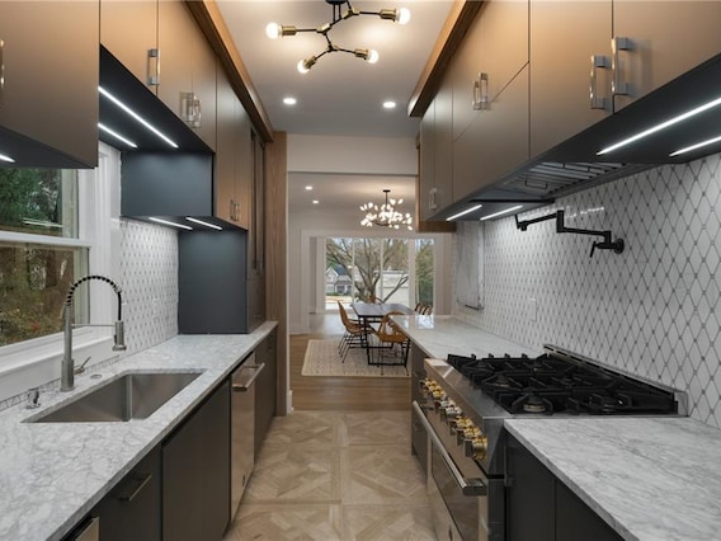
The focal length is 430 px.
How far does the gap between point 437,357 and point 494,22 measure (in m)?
1.62

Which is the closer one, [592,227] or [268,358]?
[592,227]

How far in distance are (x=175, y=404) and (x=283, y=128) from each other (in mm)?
3118

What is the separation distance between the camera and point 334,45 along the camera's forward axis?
2508mm

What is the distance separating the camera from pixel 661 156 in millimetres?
1399

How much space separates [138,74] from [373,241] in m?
10.7

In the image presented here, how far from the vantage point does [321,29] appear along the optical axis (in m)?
2.02

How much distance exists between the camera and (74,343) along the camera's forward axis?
75.7 inches

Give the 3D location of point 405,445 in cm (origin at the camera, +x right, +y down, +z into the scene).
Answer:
(36, 141, 345)

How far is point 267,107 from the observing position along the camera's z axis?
3.46 metres

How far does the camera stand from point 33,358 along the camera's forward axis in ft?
5.21

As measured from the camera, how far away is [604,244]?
179cm

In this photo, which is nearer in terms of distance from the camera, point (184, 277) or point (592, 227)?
point (592, 227)

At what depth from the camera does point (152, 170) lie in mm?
2334

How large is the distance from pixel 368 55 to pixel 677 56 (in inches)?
65.7

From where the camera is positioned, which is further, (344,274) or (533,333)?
(344,274)

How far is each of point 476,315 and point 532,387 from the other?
1946 mm

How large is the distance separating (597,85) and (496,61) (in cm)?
81

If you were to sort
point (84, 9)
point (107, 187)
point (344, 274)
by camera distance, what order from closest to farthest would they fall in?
point (84, 9)
point (107, 187)
point (344, 274)

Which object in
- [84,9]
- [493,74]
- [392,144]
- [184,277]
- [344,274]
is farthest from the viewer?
[344,274]

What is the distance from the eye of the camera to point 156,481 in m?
1.30

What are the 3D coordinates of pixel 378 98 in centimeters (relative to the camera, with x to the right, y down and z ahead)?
(14, -131, 326)

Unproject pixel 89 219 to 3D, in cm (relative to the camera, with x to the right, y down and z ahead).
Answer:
(-137, -26, 209)
